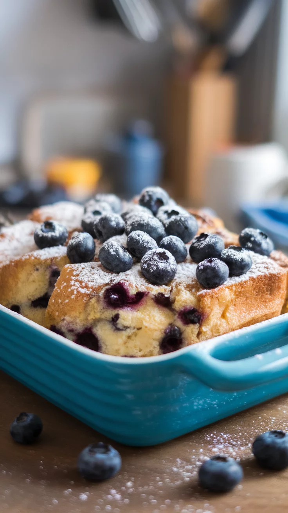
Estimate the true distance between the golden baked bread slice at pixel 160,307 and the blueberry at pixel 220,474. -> 7.5 cm.
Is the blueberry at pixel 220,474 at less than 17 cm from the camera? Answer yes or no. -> No.
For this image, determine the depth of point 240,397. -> 33.6 cm.
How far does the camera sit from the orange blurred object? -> 97.4 cm.
